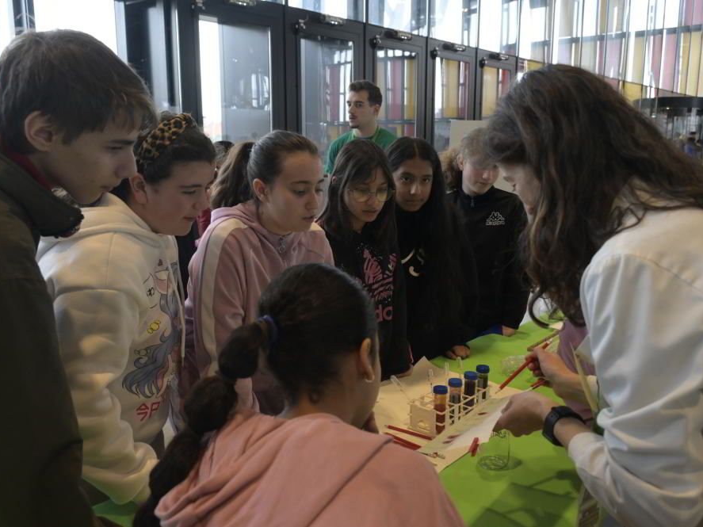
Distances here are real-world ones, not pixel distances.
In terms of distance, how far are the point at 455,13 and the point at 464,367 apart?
4.72 meters

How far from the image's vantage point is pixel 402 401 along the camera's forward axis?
1.49 metres

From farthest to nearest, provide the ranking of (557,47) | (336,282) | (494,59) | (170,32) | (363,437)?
(557,47)
(494,59)
(170,32)
(336,282)
(363,437)

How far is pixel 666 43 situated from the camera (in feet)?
29.6

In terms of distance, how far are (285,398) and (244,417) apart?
96 millimetres

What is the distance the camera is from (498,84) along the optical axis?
6231 mm

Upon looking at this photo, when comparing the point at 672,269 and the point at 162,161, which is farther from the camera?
the point at 162,161

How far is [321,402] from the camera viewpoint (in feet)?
2.88

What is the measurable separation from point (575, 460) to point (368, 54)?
425cm

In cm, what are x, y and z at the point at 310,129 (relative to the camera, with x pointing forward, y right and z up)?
(437, -30, 98)

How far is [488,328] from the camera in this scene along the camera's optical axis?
7.44ft

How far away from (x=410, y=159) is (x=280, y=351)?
4.34 ft

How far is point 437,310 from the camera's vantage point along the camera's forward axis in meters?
2.08

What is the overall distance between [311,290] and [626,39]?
8.98 metres

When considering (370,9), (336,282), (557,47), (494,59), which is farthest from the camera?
(557,47)

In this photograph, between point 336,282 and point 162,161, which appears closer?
point 336,282

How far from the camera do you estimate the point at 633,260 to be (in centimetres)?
77

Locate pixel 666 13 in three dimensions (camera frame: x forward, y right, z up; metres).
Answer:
(8.83, 4.69, 3.73)

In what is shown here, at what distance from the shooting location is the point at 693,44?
935cm

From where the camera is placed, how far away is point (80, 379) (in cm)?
96

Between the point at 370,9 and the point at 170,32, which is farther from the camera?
the point at 370,9

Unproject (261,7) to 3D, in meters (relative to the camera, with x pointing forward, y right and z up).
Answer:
(3.80, -0.57, 1.64)

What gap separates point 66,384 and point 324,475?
1.23 ft
